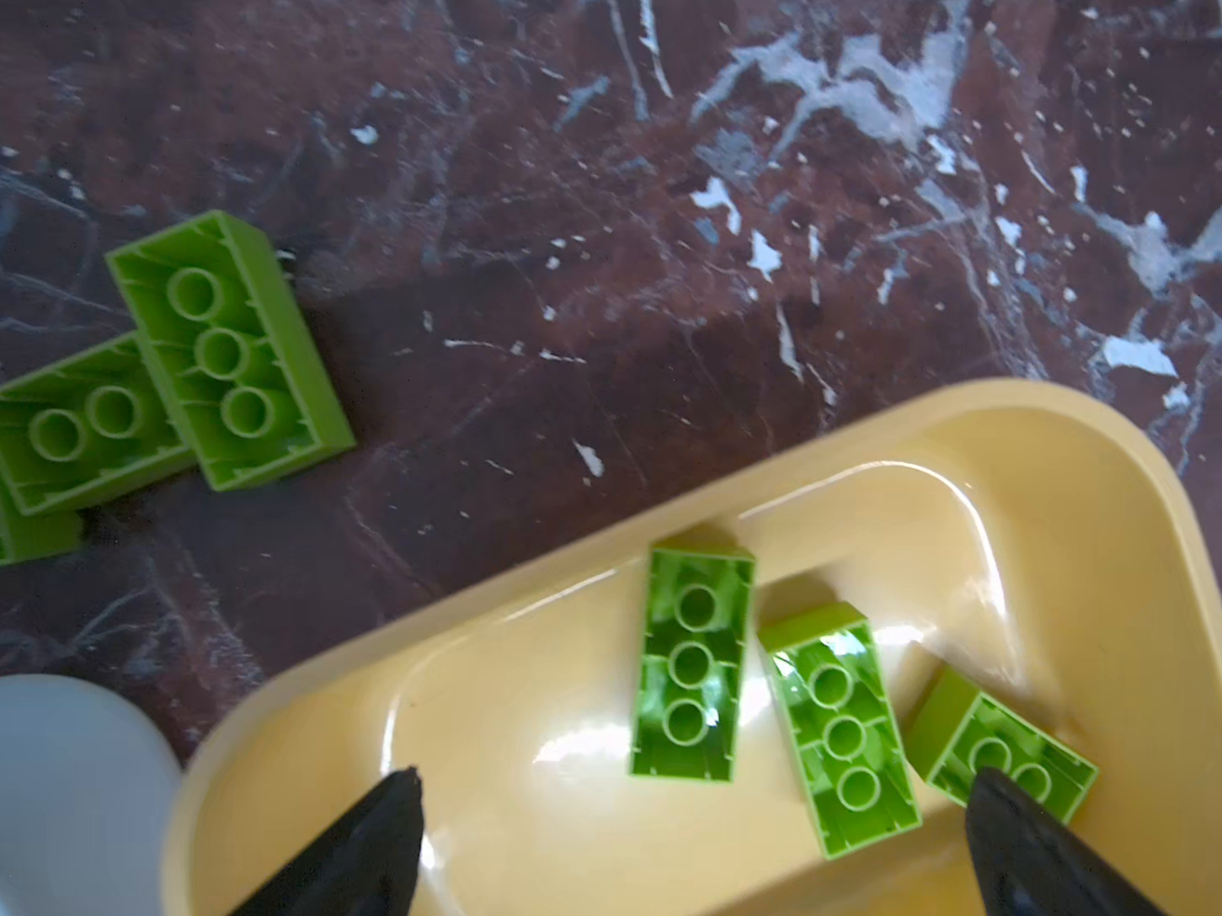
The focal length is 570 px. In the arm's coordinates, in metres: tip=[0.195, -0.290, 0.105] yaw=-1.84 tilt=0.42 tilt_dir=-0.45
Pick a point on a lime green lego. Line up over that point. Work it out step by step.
Lime green lego: at (236, 367)
Where the gripper would land: (666, 654)
Gap right in the picture ~ -0.121 m
Gap up in the picture ~ 0.079 m
Picture right, in the arm's axes = (cos(yaw), sin(yaw)) = (cos(-1.84), sin(-1.84)) = (-0.266, -0.964)
Picture up, in the arm's axes = (-sin(yaw), cos(yaw)) = (0.964, -0.266)
Move = gap right * picture right + gap up * picture up = -0.121 * (-0.266, -0.964) + 0.079 * (0.964, -0.266) = (0.108, 0.096) m
Goal = tip + move = (0.195, -0.290) + (0.108, 0.096) = (0.303, -0.194) m
Distance to move = sqrt(0.108**2 + 0.096**2) = 0.144 m
Lined up before the move (within 0.02 m)? 0.144 >= 0.02, so no
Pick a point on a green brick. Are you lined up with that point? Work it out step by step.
Green brick: at (966, 732)
Where the gripper would land: (666, 654)
Gap right in the picture ~ 0.092 m
Gap up in the picture ~ -0.026 m
Picture right, in the arm's axes = (cos(yaw), sin(yaw)) = (cos(-1.84), sin(-1.84)) = (-0.266, -0.964)
Picture up, in the arm's axes = (-sin(yaw), cos(yaw)) = (0.964, -0.266)
Move = gap right * picture right + gap up * picture up = 0.092 * (-0.266, -0.964) + (-0.026) * (0.964, -0.266) = (-0.050, -0.082) m
Goal = tip + move = (0.195, -0.290) + (-0.050, -0.082) = (0.145, -0.372) m
Distance to move = sqrt((-0.050)**2 + (-0.082)**2) = 0.096 m
Lined up (within 0.02 m)? 0.096 >= 0.02, so no
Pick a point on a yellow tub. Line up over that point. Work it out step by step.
Yellow tub: at (989, 514)
Where the gripper would land: (666, 654)
Gap right in the picture ~ 0.107 m
Gap up in the picture ~ 0.035 m
Picture right, in the arm's axes = (cos(yaw), sin(yaw)) = (cos(-1.84), sin(-1.84)) = (-0.266, -0.964)
Picture up, in the arm's axes = (-sin(yaw), cos(yaw)) = (0.964, -0.266)
Move = gap right * picture right + gap up * picture up = 0.107 * (-0.266, -0.964) + 0.035 * (0.964, -0.266) = (0.005, -0.112) m
Goal = tip + move = (0.195, -0.290) + (0.005, -0.112) = (0.200, -0.402) m
Distance to move = sqrt(0.005**2 + (-0.112)**2) = 0.112 m
Lined up before the move (within 0.02 m)? 0.112 >= 0.02, so no
